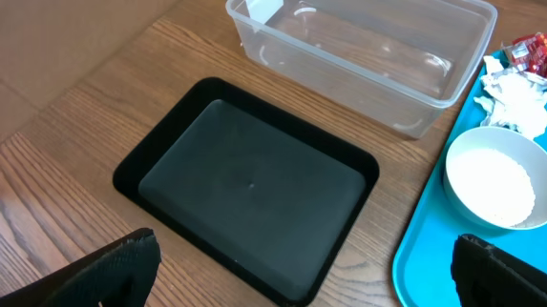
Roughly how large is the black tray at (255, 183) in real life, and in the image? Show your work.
Physical size ≈ 27.1 cm
Opposite edges: (148, 135), (343, 239)
Apparent size = √((343 - 148)² + (239 - 135)²) = 221 px
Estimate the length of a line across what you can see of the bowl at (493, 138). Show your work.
Physical size ≈ 11.3 cm
Opposite edges: (504, 129), (504, 228)
Apparent size = 228 - 129 = 99 px
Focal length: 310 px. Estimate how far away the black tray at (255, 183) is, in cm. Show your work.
Depth = focal length × physical size / apparent size = 310 × 27.1 / 221 = 38.0 cm
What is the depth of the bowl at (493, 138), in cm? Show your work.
Depth = focal length × physical size / apparent size = 310 × 11.3 / 99 = 35.4 cm
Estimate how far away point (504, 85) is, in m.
0.395
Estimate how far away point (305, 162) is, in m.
0.401
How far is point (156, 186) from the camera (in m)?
0.393
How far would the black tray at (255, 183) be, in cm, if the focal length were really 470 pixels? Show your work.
Depth = focal length × physical size / apparent size = 470 × 27.1 / 221 = 57.6 cm
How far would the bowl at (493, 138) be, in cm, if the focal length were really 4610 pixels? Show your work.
Depth = focal length × physical size / apparent size = 4610 × 11.3 / 99 = 526.2 cm
